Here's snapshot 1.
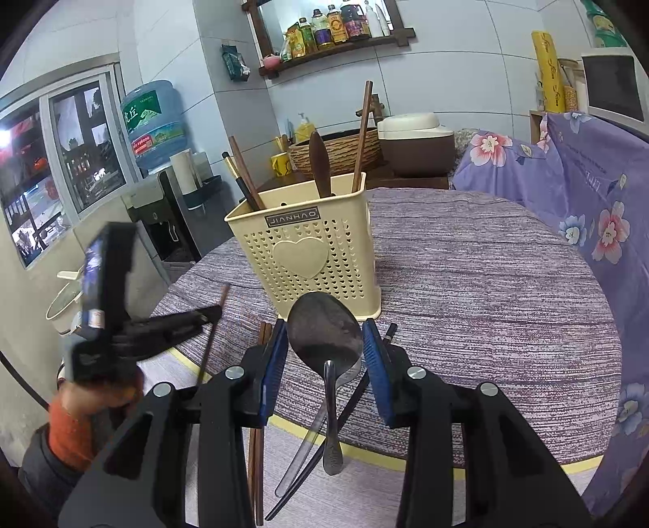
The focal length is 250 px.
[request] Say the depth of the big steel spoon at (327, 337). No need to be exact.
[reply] Approximately 11 centimeters
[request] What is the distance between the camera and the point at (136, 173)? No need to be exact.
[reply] Approximately 94 centimeters
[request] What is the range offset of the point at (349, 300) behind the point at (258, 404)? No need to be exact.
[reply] Approximately 21 centimeters
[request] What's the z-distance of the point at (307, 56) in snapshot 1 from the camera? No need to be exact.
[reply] Approximately 84 centimeters
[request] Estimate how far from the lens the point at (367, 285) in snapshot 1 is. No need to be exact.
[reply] Approximately 26 centimeters
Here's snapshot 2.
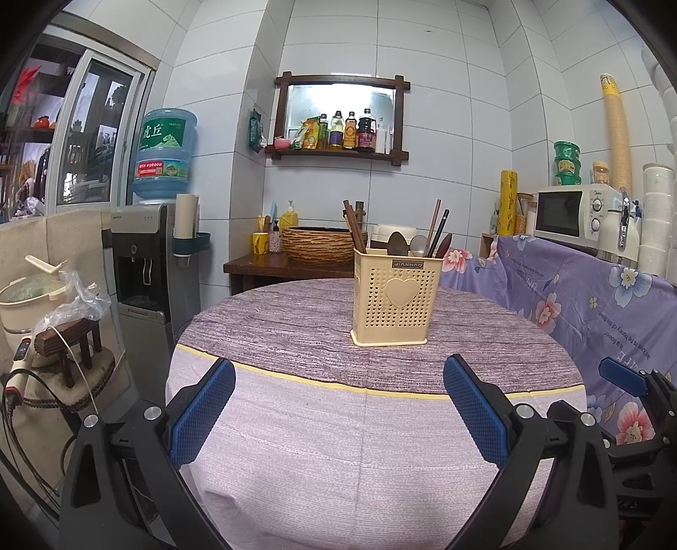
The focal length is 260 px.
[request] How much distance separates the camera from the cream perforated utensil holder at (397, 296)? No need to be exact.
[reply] Approximately 40 centimeters
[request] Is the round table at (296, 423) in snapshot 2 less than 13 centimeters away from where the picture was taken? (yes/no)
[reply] No
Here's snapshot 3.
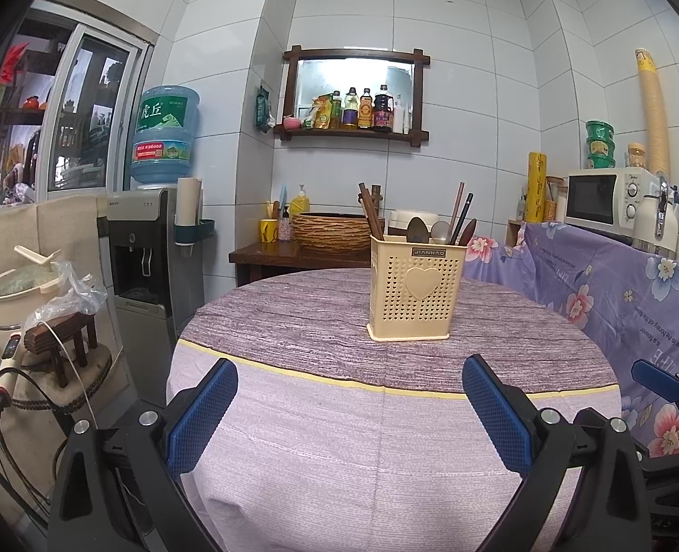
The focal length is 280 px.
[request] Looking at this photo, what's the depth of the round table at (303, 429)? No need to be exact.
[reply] Approximately 24 centimeters
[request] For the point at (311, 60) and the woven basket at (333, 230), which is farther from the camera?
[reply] The point at (311, 60)
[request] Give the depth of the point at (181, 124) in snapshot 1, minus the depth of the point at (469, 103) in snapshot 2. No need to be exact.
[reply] -30 centimeters
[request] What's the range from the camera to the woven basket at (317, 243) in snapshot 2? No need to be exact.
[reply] Approximately 99 centimeters
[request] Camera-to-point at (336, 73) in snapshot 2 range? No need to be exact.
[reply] Approximately 116 centimeters
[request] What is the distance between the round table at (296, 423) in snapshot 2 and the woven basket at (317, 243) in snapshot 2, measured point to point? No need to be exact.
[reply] Approximately 80 centimeters
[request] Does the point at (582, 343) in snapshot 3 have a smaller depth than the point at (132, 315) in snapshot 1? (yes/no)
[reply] Yes
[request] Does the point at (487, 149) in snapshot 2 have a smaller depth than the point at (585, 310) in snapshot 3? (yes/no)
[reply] No
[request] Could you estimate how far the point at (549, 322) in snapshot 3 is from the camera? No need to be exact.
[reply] Approximately 47 centimeters
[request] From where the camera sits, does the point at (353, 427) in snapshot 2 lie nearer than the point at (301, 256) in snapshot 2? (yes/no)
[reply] Yes
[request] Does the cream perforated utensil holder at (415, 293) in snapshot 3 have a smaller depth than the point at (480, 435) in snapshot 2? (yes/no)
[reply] No
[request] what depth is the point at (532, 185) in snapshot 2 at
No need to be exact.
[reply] Approximately 104 centimeters
